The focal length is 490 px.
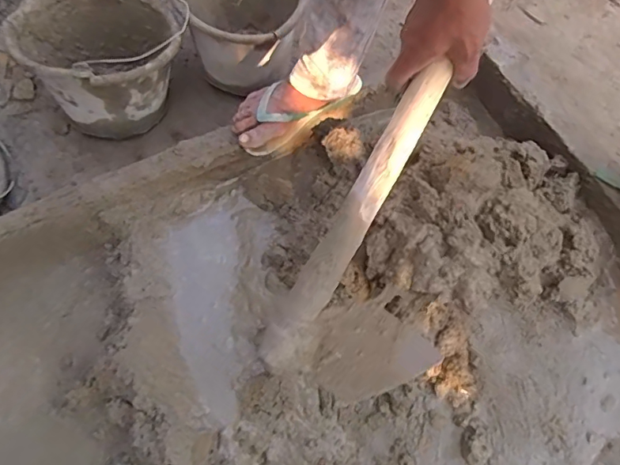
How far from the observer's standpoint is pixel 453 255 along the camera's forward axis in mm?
800

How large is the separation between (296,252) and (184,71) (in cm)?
56.8

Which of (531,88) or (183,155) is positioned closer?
(183,155)

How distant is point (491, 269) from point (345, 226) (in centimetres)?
37.3

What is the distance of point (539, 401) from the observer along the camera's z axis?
0.881 meters

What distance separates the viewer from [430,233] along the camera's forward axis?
2.672ft

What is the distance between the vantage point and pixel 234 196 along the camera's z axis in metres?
1.002

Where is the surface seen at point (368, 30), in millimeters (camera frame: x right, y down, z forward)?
(94, -325, 785)

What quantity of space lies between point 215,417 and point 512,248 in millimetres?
566

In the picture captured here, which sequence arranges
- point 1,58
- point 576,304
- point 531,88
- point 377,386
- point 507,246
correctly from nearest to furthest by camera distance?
point 377,386 → point 507,246 → point 576,304 → point 531,88 → point 1,58

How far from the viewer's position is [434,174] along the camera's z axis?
87.2 cm

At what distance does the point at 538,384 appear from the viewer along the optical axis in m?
0.892

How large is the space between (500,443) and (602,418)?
0.602 feet

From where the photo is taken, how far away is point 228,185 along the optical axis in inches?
39.47

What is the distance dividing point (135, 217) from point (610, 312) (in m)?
0.916

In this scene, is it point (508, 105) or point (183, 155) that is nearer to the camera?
point (183, 155)

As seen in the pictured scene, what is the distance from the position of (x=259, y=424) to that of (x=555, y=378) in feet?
1.753

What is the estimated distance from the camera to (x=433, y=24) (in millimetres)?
464

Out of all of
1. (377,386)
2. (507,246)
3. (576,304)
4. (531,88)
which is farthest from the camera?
(531,88)

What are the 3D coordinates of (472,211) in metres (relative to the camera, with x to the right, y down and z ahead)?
(0.273, -0.036, 0.824)

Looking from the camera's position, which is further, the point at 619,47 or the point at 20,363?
the point at 619,47

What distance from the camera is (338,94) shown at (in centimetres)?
90.8

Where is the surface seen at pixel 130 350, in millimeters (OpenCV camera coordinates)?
(-291, 191, 812)
